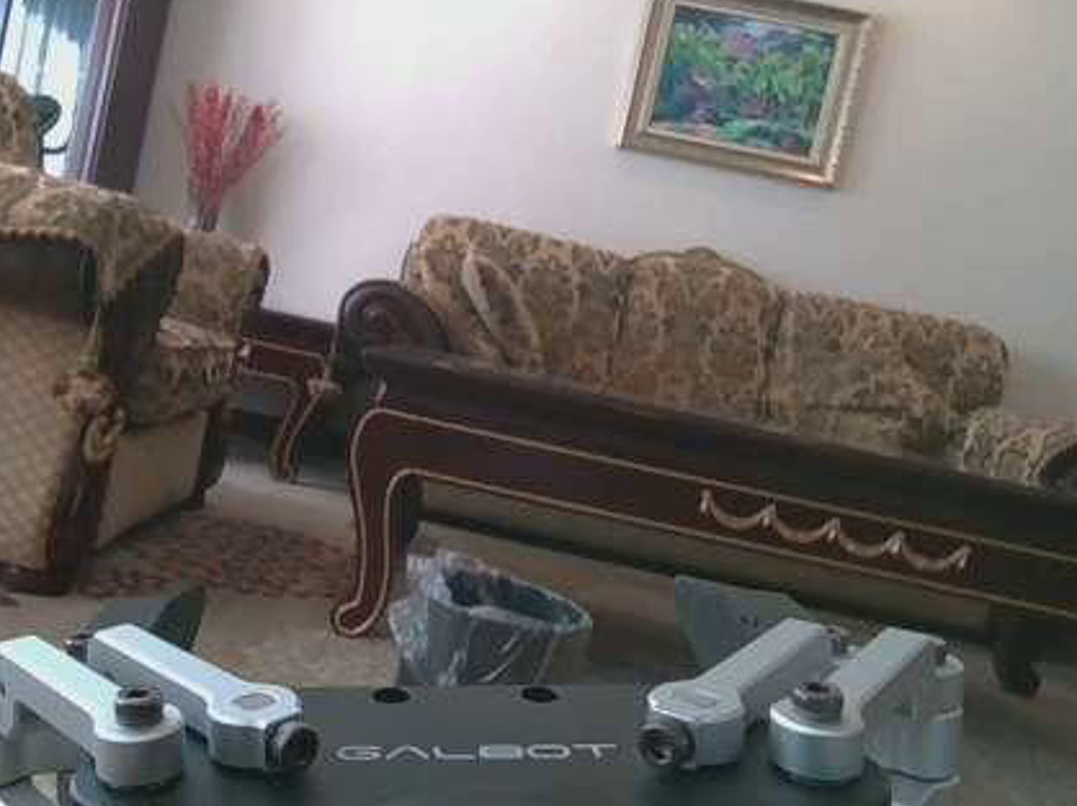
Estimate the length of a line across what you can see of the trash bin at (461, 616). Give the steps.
True span ≈ 24.5 cm
Edge pixels: (390, 616), (588, 616)
Span in the image = 588 − 390 = 198 px
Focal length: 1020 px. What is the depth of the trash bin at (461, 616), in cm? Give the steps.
Depth = focal length × true span / span in the image = 1020 × 24.5 / 198 = 126.2 cm
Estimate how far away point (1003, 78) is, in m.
3.650
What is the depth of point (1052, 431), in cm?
279.1
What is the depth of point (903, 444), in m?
3.091
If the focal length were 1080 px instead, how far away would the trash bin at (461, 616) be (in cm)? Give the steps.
Depth = focal length × true span / span in the image = 1080 × 24.5 / 198 = 133.6 cm
